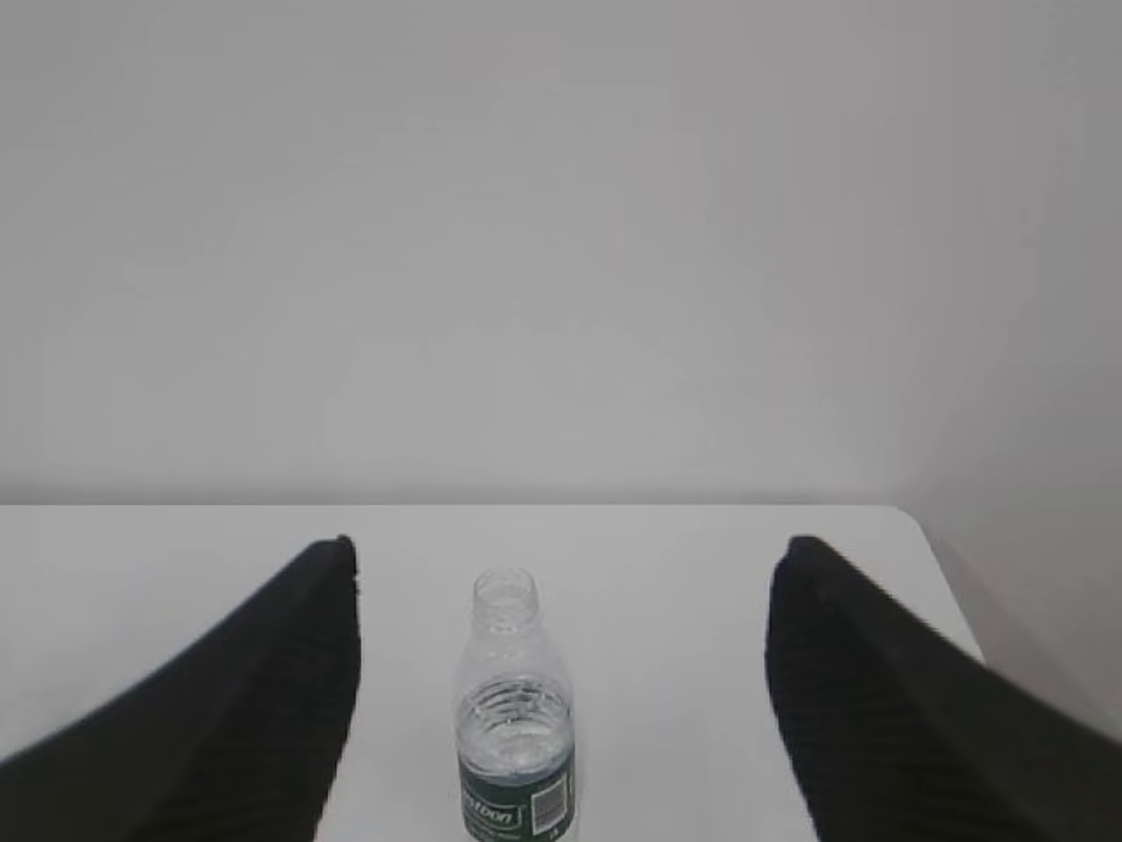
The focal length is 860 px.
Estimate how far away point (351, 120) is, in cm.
57.2
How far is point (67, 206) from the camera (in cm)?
62.0
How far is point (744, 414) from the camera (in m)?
0.678
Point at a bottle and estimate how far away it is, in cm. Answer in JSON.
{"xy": [512, 720], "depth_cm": 41.6}
